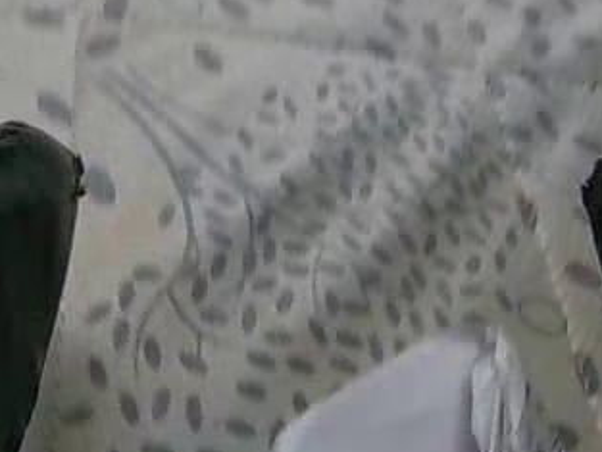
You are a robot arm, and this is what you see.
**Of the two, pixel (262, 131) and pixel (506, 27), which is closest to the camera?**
Pixel (262, 131).

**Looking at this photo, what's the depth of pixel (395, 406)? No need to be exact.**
Approximately 14 centimeters.

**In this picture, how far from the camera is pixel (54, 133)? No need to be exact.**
Approximately 15 centimeters.

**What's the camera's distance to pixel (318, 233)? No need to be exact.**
Approximately 15 centimeters.

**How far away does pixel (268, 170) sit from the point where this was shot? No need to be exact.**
Approximately 16 centimeters.

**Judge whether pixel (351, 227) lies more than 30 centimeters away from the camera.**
Nope.

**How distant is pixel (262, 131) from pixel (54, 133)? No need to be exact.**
Approximately 4 centimeters.

